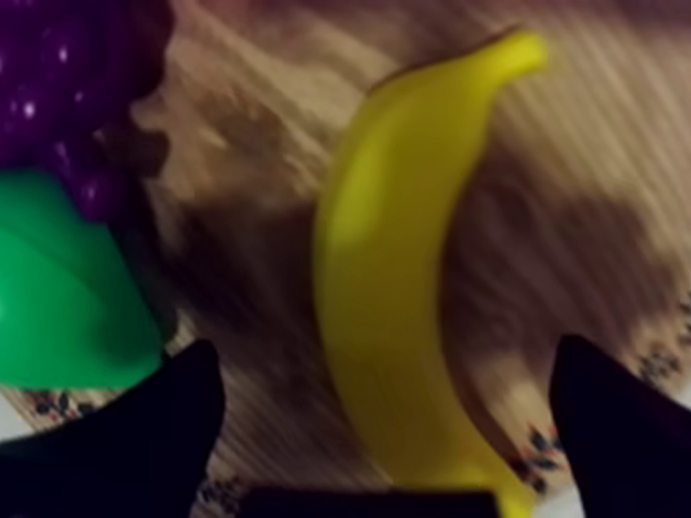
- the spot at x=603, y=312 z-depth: 15.1 cm
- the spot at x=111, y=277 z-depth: 13.1 cm
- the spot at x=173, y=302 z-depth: 16.7 cm
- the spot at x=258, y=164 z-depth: 15.1 cm
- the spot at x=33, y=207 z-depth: 11.5 cm
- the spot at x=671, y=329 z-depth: 14.7 cm
